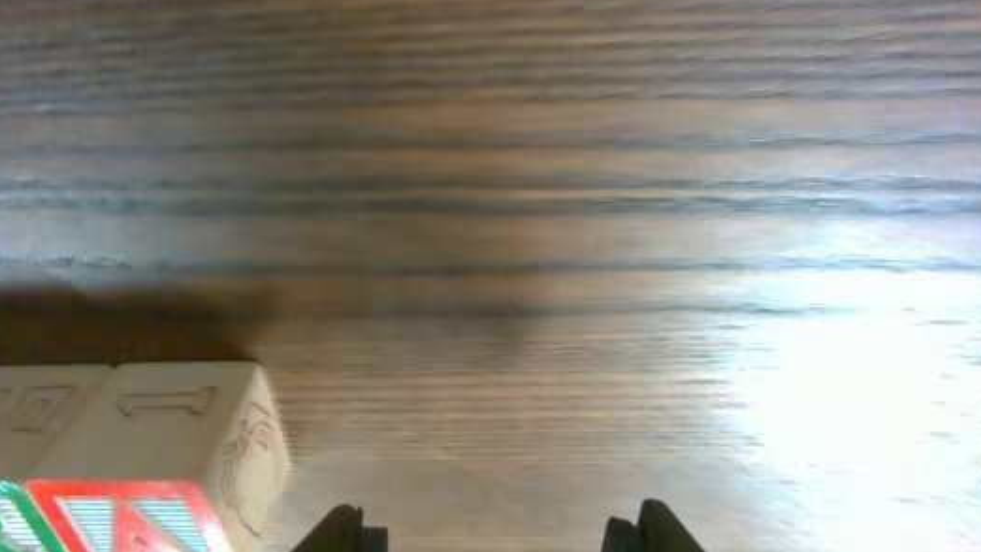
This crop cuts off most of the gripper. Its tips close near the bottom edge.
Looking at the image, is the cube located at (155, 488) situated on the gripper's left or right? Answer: left
